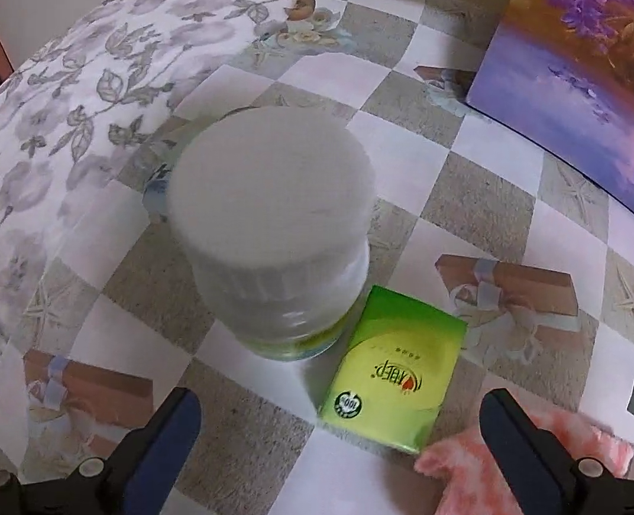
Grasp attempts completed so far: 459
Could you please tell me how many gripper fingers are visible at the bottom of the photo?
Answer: Two gripper fingers
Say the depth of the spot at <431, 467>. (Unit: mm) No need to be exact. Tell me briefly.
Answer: Somewhere near 124 millimetres.
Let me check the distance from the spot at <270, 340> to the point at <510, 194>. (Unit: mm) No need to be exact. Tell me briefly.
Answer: approx 185 millimetres
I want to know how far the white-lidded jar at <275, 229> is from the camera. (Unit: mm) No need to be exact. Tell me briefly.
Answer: Roughly 78 millimetres.
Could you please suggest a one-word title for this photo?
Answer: Tabletop
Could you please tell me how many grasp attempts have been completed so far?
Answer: So far, 459 grasp attempts have been completed.
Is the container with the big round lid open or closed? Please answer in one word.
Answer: Closed
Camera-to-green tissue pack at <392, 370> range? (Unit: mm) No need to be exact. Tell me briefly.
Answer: It's roughly 142 millimetres from the lens.
